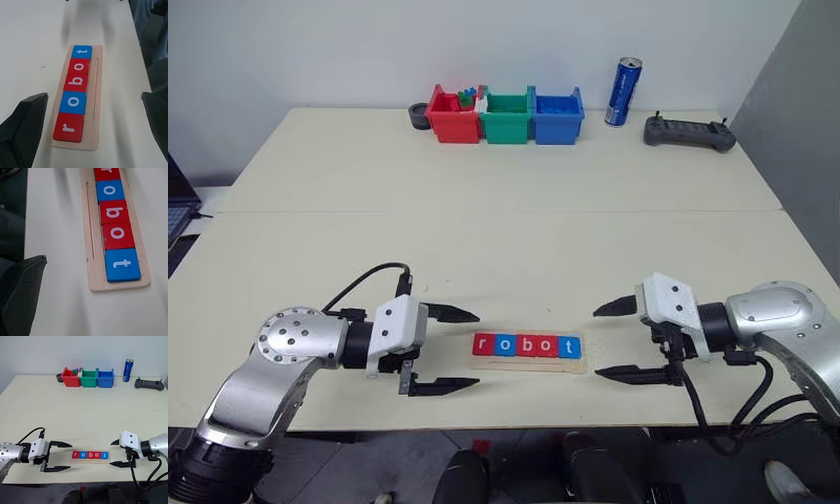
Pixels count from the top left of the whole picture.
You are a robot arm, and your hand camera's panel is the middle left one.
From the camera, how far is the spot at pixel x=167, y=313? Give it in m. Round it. 0.17 meters
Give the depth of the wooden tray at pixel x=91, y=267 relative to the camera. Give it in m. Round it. 0.19 meters
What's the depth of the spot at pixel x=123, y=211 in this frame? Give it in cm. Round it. 21 centimeters
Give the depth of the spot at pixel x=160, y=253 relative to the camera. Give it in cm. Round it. 19 centimeters
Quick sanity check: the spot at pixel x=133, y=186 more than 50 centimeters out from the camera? no
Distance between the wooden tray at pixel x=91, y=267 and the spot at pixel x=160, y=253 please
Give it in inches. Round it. 3 inches
